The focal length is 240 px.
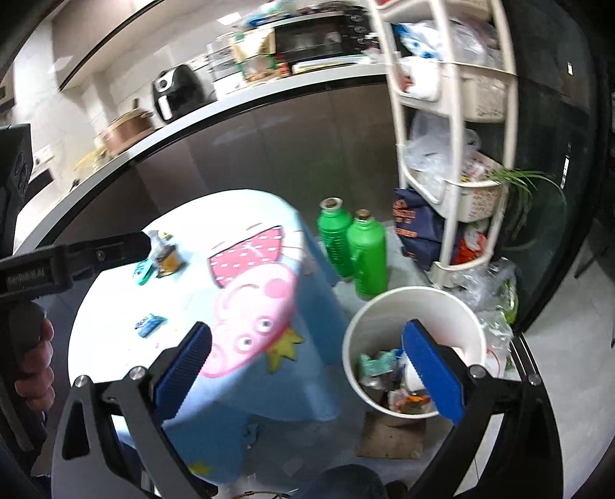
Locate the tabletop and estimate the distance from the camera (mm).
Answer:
(115, 307), 329 mm

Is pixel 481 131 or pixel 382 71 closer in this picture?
pixel 481 131

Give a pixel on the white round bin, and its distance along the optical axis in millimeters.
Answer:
(413, 307), 351 millimeters

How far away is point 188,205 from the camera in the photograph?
56.4 centimetres

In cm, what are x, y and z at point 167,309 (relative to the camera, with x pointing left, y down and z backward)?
(20.2, 7.8, -29.1)

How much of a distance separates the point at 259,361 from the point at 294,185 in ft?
2.87

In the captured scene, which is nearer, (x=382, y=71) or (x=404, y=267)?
(x=382, y=71)

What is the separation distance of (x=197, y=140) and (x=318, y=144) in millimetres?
506

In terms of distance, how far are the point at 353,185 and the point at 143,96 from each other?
1518 millimetres

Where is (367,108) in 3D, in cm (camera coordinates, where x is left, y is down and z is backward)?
(-23.5, -58.2, -78.4)

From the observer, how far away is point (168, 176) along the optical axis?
90.8cm

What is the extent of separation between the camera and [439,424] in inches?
17.83

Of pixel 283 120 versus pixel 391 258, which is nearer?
pixel 283 120

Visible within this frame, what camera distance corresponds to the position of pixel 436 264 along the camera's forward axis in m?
0.67

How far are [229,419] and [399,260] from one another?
3.131 feet

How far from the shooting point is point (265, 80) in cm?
77.3

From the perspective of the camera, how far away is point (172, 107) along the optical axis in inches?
32.21

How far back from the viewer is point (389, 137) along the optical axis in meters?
0.87

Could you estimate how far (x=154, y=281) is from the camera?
1.161 feet
